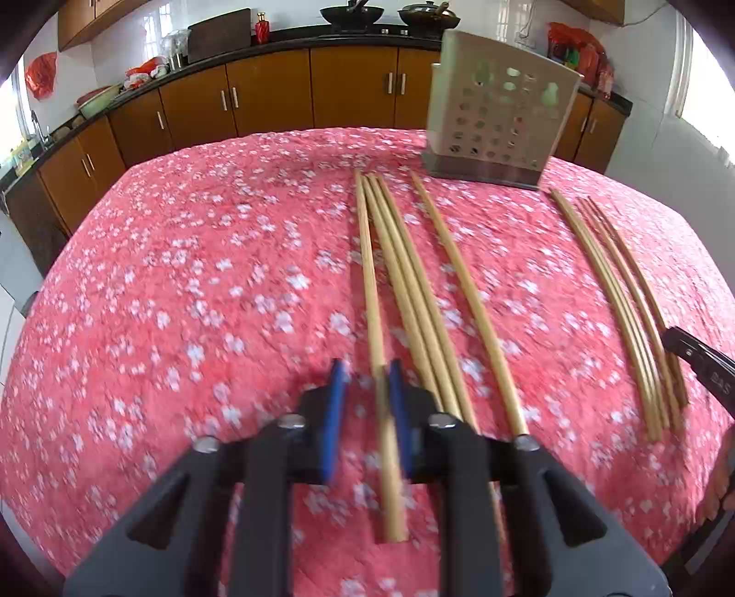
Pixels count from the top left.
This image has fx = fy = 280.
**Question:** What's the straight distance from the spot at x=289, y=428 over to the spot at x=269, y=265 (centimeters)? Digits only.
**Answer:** 11.7

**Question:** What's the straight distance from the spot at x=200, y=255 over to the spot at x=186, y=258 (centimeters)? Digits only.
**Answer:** 1.2

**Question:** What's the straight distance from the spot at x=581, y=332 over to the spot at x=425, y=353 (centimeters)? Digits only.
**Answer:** 11.1

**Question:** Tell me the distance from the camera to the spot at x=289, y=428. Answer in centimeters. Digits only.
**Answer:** 7.3

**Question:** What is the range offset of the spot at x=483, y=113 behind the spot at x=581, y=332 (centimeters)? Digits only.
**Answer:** 4.2

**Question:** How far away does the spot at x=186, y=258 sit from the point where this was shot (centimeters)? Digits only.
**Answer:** 17.2

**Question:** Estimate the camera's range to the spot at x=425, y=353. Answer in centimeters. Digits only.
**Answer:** 13.3

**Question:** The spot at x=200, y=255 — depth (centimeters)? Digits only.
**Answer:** 17.3

